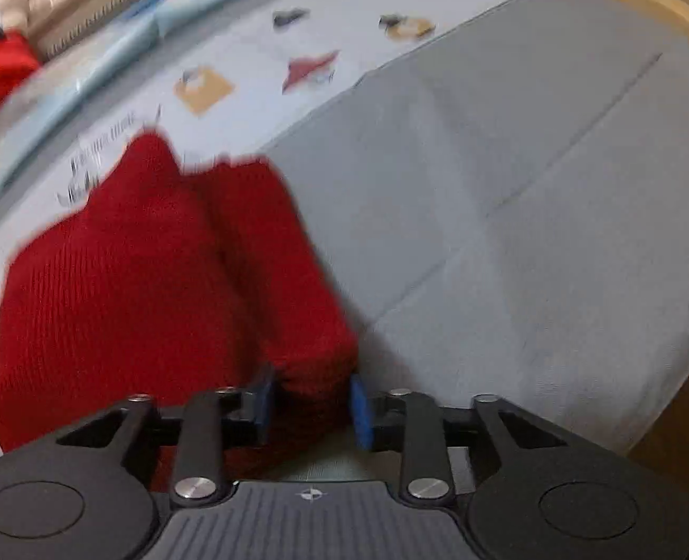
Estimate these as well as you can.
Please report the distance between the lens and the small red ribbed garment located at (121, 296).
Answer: 16.4 centimetres.
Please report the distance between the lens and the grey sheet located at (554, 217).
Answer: 25.2 centimetres.
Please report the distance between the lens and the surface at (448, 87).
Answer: 33.5 centimetres.
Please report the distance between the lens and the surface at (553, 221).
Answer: 25.0 centimetres.
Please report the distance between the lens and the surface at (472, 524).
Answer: 4.9 centimetres.
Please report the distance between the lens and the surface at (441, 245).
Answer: 26.5 centimetres.
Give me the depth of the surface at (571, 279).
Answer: 23.0 centimetres.
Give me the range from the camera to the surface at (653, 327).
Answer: 20.2 centimetres.
